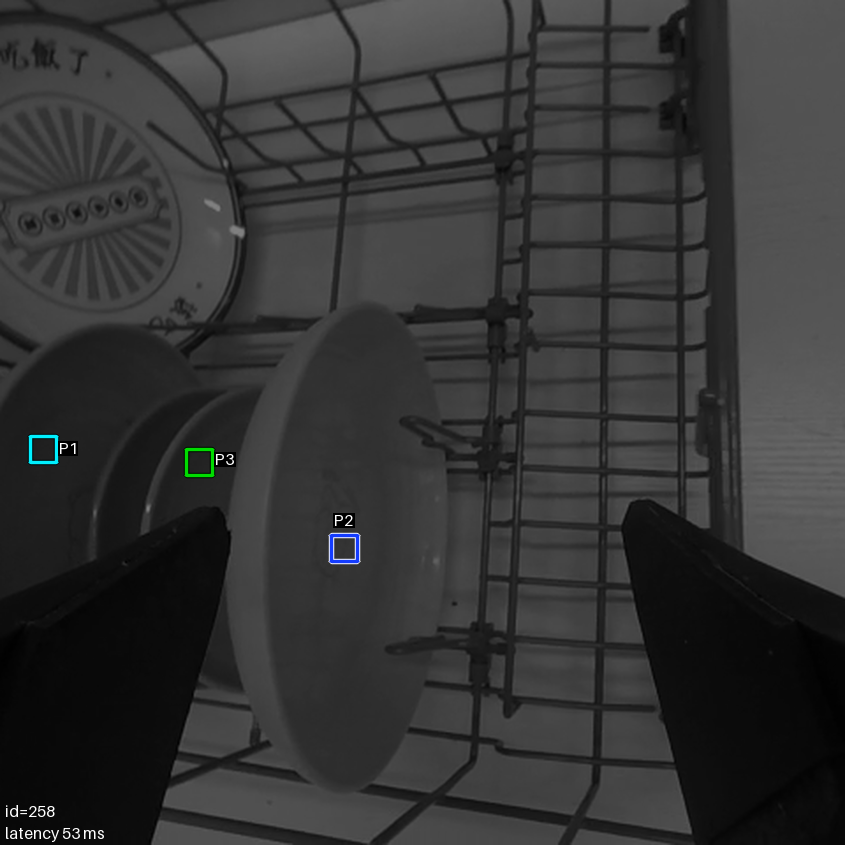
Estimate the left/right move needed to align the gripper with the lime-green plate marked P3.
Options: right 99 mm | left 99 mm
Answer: left 99 mm
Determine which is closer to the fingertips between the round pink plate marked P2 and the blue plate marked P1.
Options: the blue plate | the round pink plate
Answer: the round pink plate
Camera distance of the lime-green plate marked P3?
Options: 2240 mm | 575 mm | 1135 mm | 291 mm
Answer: 291 mm
